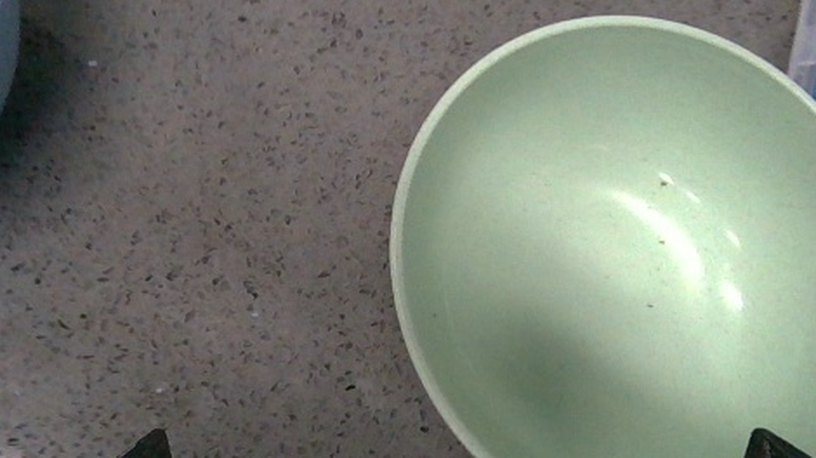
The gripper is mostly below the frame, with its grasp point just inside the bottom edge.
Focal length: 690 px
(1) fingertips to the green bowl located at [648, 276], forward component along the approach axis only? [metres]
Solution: 0.11 m
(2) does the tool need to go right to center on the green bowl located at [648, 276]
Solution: yes
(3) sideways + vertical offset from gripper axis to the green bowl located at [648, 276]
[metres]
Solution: right: 0.07 m, down: 0.03 m
